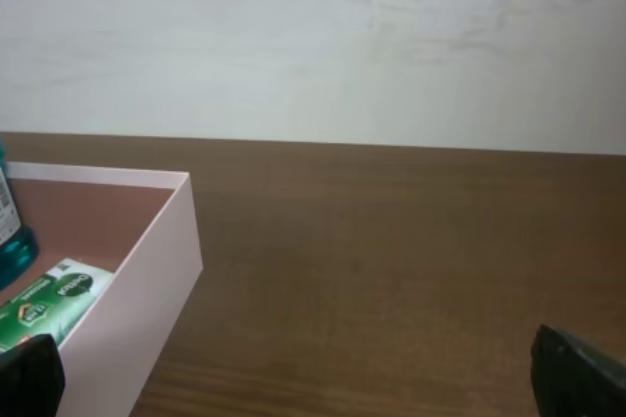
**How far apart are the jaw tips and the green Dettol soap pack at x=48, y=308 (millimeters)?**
approximately 272 mm

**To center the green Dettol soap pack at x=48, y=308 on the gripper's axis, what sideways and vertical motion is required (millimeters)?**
left 160 mm / down 130 mm

